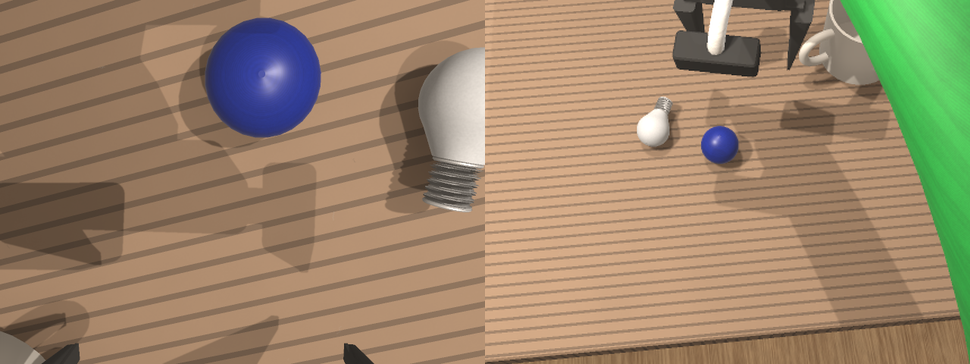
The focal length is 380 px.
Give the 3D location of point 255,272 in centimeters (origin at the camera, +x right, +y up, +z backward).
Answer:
(0.5, -3.9, -16.6)

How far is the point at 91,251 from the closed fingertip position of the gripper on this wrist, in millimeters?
77

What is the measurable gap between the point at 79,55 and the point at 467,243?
0.580 feet

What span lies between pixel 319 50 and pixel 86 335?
0.531ft

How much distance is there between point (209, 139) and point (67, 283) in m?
0.09

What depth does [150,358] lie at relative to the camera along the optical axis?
17.7cm

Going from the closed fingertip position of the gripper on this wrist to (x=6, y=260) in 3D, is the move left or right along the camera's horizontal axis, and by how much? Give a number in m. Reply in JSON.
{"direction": "left", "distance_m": 0.097}

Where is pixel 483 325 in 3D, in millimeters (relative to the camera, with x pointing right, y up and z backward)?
(104, -62, -164)

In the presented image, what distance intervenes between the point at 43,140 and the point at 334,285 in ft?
0.45

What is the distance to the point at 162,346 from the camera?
175 millimetres

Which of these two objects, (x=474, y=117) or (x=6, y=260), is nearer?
(x=474, y=117)

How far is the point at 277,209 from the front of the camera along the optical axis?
0.16 metres

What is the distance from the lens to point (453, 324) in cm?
16.5

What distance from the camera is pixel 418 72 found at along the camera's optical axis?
148 millimetres

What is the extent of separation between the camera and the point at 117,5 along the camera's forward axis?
15.0cm

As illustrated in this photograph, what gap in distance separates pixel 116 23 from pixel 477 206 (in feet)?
0.54

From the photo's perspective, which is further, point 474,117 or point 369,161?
point 369,161

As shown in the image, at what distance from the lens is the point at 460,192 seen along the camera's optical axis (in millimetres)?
132

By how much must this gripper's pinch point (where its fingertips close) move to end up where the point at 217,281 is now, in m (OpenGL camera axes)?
(-0.001, 0.011, -0.046)

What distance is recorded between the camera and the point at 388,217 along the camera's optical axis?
0.16 m

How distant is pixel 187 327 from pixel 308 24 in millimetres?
139

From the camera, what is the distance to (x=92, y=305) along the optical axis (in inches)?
6.83

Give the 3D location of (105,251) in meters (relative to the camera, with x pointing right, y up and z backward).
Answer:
(-0.060, -0.031, -0.169)
